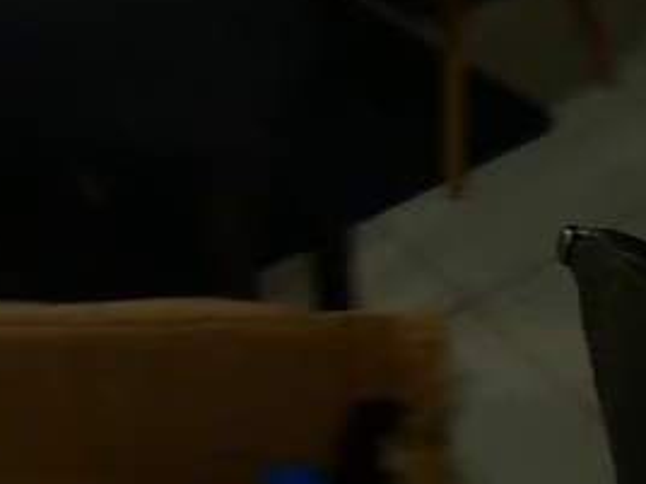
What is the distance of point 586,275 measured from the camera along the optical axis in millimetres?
115

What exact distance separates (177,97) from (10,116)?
0.086 metres

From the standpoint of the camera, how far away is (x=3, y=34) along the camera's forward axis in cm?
46.9

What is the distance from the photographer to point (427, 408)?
0.372m

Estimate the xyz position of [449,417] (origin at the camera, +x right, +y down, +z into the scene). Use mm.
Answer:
(43, 62, 368)

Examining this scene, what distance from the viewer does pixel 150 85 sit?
0.483 metres

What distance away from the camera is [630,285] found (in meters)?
0.104

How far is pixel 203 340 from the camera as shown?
0.383 metres

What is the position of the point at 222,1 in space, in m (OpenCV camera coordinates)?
(-0.049, -0.117, 0.474)

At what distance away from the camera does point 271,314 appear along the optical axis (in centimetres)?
38.4

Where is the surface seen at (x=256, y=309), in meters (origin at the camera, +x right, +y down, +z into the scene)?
(-0.026, 0.026, 0.385)

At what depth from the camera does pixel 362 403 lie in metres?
0.401

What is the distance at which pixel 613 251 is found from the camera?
4.25 inches

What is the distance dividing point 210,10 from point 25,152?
12.2cm
